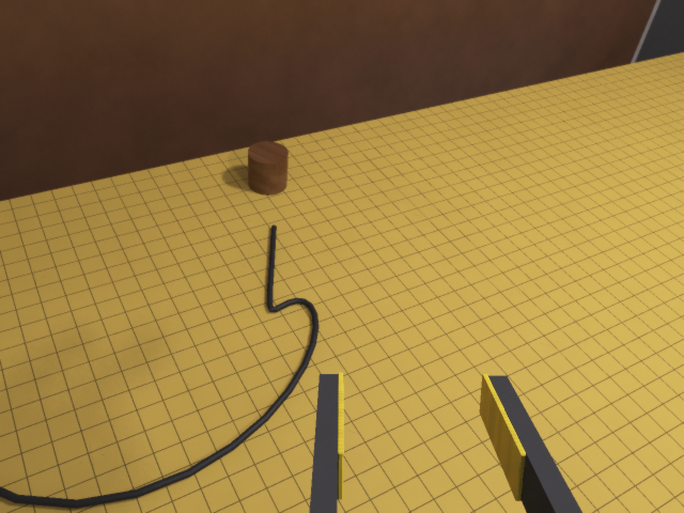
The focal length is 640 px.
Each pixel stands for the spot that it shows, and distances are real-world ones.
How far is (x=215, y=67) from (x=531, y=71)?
0.46 metres

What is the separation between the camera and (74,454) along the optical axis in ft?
1.13

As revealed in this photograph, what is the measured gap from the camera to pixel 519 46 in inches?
33.08

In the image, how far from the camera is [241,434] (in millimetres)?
359

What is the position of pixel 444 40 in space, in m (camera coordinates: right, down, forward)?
(0.122, -0.259, 0.767)

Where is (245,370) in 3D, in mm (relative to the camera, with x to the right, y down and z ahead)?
(-60, 70, 396)

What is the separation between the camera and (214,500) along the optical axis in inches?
13.10

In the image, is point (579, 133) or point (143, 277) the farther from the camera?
point (579, 133)

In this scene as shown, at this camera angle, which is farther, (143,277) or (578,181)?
(578,181)

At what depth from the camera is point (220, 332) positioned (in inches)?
16.39

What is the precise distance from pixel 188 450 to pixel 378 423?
0.358 feet

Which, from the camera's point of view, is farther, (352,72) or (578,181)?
(352,72)

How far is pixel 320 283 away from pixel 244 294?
5.5 centimetres

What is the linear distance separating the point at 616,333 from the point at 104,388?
34.0 centimetres

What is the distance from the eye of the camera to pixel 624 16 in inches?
35.83

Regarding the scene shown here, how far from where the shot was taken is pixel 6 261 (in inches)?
17.58

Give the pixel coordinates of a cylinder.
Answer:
(267, 168)

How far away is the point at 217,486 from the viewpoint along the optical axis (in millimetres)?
338
